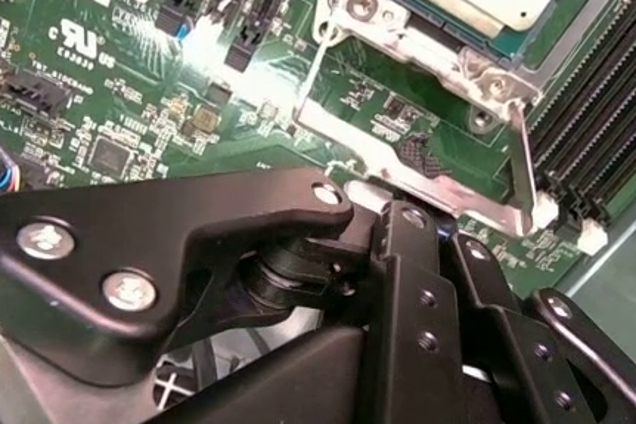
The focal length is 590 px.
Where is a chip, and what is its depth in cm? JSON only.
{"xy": [111, 158], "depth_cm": 19.6}
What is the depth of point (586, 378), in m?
0.111
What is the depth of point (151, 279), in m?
0.075
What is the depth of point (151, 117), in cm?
18.9
